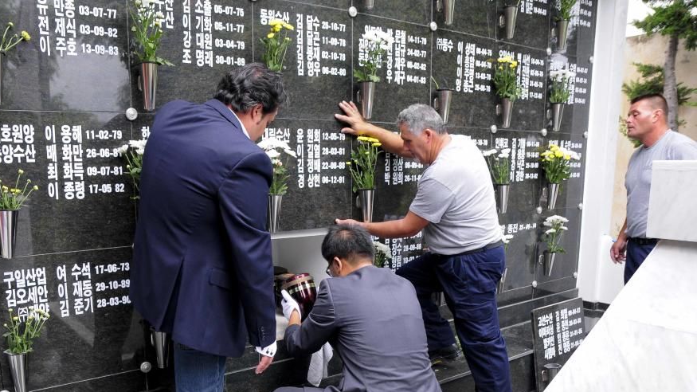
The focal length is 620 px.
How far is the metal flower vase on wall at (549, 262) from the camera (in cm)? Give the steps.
Edge pixels: (549, 250), (546, 276)
Physical size: about 20.5 cm
Apparent size = sqrt((549 - 546)^2 + (276 - 250)^2) = 26 px
Depth = focal length * physical size / apparent size = 620 * 20.5 / 26 = 488.8 cm
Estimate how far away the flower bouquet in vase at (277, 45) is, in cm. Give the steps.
Edge pixels: (281, 19), (268, 68)
Physical size: about 26.2 cm
Apparent size = sqrt((281 - 268)^2 + (68 - 19)^2) = 51 px
Depth = focal length * physical size / apparent size = 620 * 26.2 / 51 = 318.5 cm
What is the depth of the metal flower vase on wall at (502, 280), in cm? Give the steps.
Edge pixels: (506, 267), (498, 294)
Physical size: about 20.9 cm
Apparent size = sqrt((506 - 498)^2 + (294 - 267)^2) = 28 px
Depth = focal length * physical size / apparent size = 620 * 20.9 / 28 = 462.8 cm
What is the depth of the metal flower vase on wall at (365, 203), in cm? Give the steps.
Edge pixels: (367, 189), (364, 222)
Physical size: about 20.2 cm
Apparent size = sqrt((367 - 364)^2 + (222 - 189)^2) = 33 px
Depth = focal length * physical size / apparent size = 620 * 20.2 / 33 = 379.5 cm
